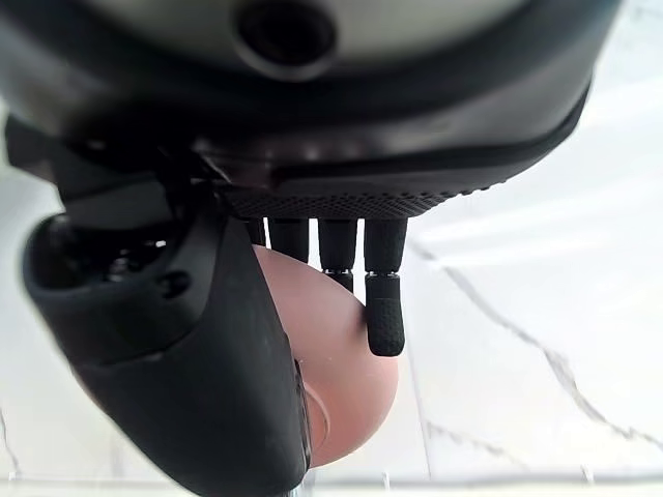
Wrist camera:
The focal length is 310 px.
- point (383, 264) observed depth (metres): 0.135
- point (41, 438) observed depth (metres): 0.665
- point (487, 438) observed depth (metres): 0.405
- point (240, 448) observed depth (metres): 0.067
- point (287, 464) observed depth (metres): 0.078
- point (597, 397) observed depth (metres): 0.373
